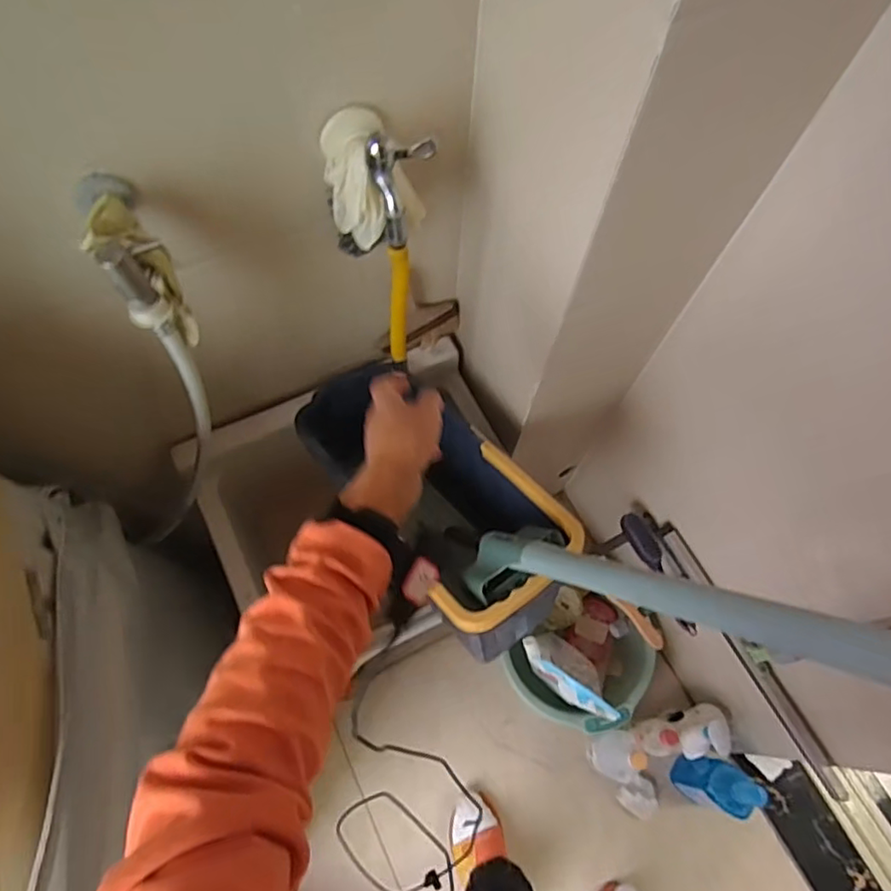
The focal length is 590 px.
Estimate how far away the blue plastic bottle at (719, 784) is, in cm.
109.7
